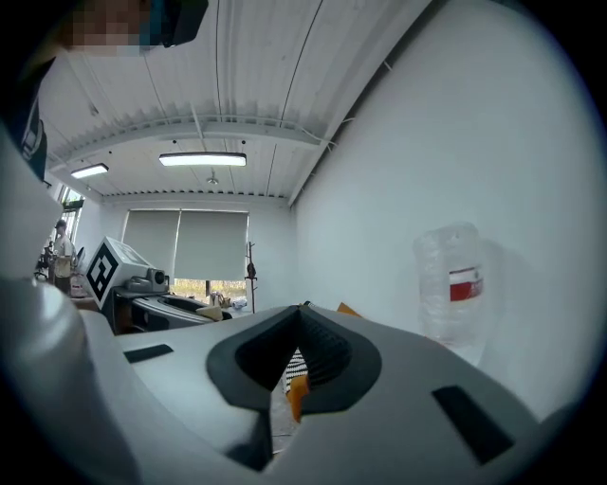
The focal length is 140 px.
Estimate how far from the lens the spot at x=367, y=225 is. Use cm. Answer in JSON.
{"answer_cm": 114.7}
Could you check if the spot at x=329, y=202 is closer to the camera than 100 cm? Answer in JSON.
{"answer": false}
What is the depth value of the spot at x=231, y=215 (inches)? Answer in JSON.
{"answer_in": 125.2}
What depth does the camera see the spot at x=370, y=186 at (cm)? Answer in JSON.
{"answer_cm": 111.5}
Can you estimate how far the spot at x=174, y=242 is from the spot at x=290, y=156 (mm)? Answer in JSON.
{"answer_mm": 3148}
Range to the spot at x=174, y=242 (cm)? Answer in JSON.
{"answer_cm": 264.6}
